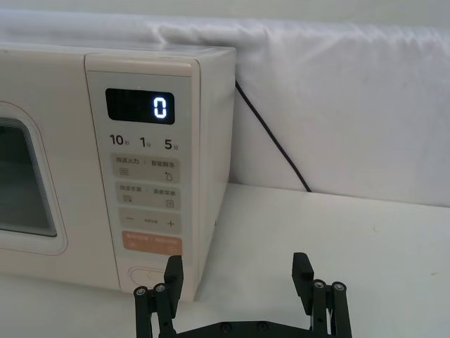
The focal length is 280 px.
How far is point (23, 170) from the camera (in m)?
0.253
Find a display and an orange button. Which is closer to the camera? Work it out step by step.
Display: pixel (136, 105), depth ≈ 20.6 cm
Orange button: pixel (135, 241), depth ≈ 26.5 cm
Depths: 20.6 < 26.5
Closer: display
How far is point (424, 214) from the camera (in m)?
0.501
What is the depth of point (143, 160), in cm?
22.5
